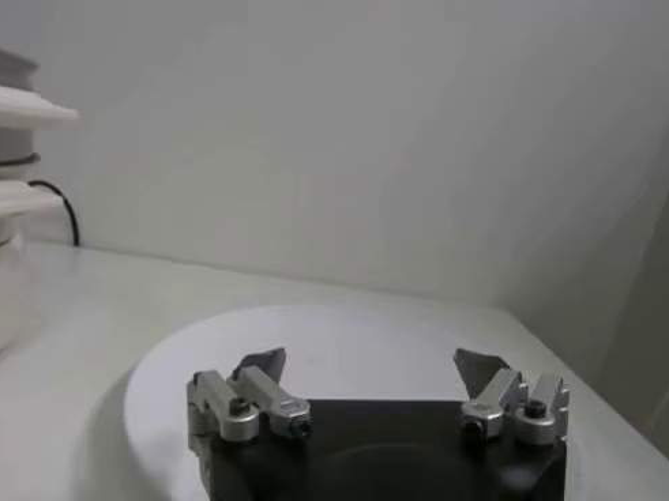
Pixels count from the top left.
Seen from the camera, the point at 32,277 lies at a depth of 508 millimeters.
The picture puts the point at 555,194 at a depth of 624 millimeters.
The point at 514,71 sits 582 millimeters from the camera.
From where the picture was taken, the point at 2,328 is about 336 millimeters away.
